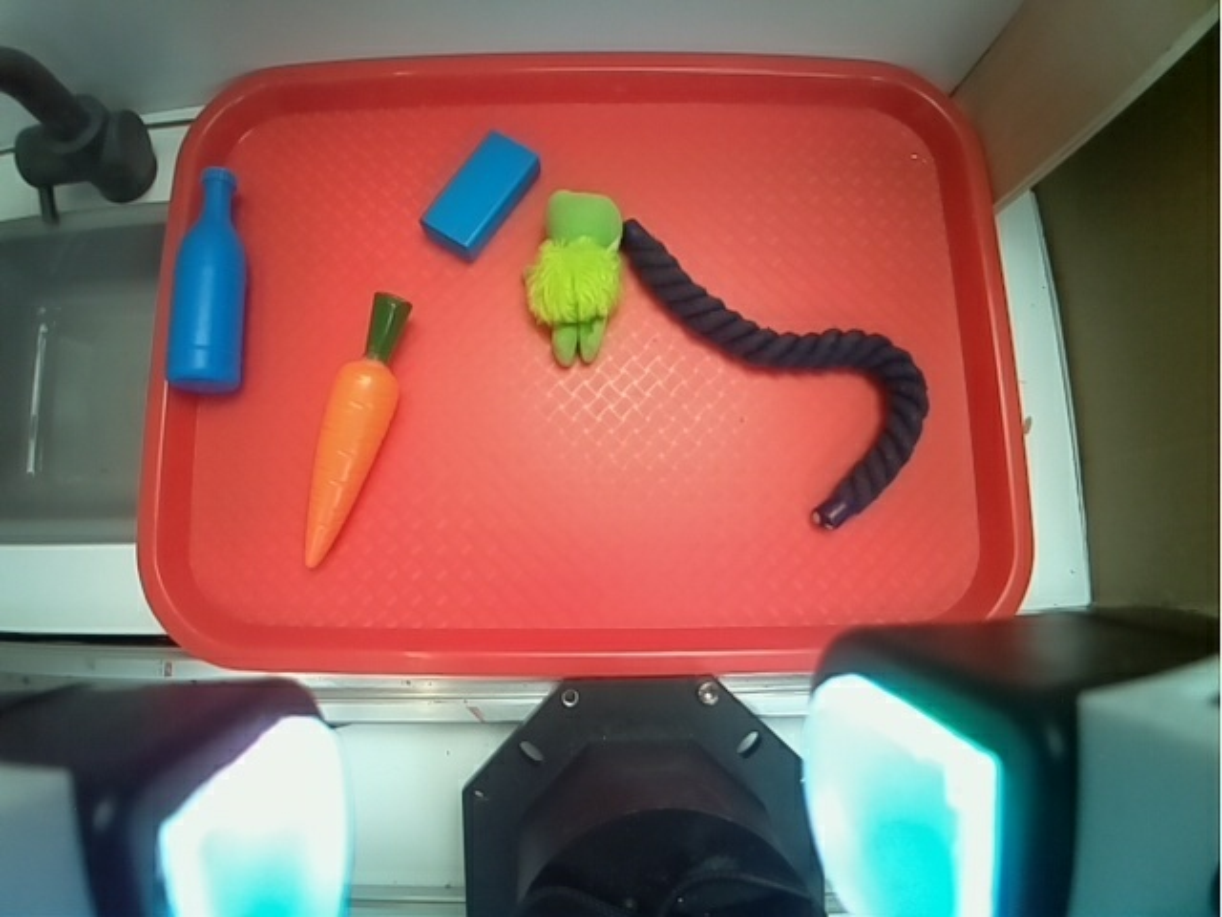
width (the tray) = 16.5in.
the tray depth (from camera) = 11.8in.
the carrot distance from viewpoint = 11.4in.
